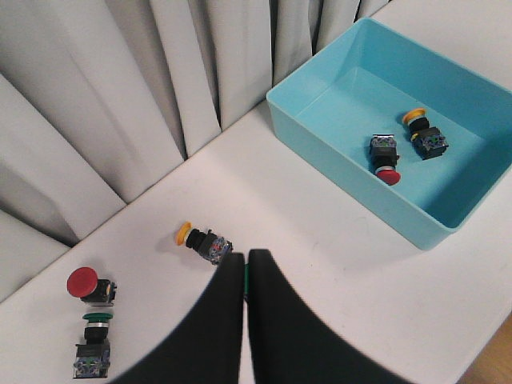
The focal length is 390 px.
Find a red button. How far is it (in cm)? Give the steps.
Position in the image: (82, 282)
Opposite edges: (67, 282), (97, 282)
Apparent span = 97 − 67 = 30 px
Physical span ≈ 3.7 cm
Depth = focal length × physical span ÷ apparent span = 390 × 3.7 ÷ 30 = 48.1 cm
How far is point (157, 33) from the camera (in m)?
0.455
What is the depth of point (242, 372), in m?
0.491
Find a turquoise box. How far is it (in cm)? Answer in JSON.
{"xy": [353, 92], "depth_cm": 69.7}
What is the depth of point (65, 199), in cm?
50.1
